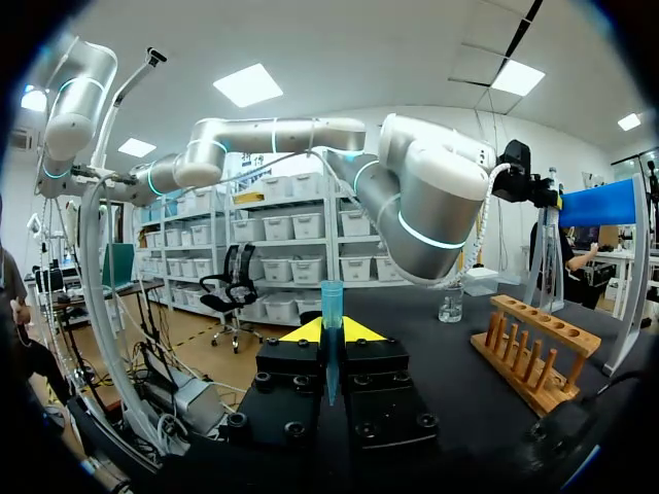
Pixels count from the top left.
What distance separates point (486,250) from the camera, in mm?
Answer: 2146 millimeters
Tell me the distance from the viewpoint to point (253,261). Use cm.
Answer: 212.9 centimeters
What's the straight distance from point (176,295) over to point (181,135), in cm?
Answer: 244.6 centimeters
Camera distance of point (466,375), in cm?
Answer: 22.3 centimeters
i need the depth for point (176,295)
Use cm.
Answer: 249.7 centimeters
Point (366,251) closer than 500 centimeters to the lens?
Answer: yes
